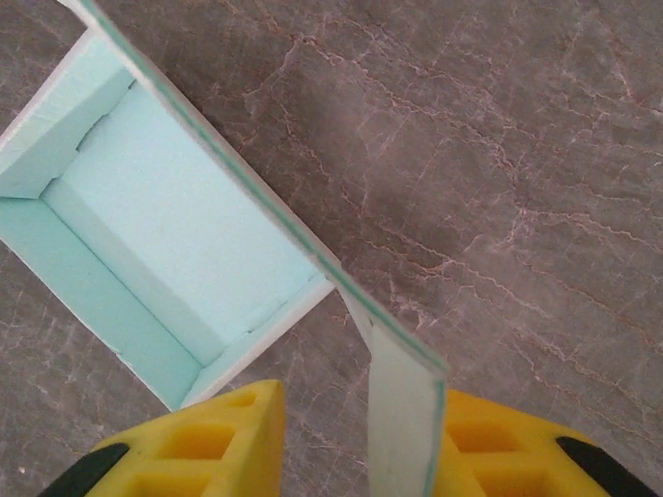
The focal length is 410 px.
Taking depth into account, what's the distance between the surface at <519, 305> and the surface at <71, 184>? No need to be exact. Around 255 millimeters
How far is the surface at <142, 154> from the surface at <315, 386>? No need to be exact. Around 162 millimeters
what depth is the surface at <519, 305> at
No need to be exact. Around 207 millimeters
How far would I have to move to get from the surface at <223, 303> to the surface at <425, 22> in a straight line? No need to be exact. Around 182 millimeters
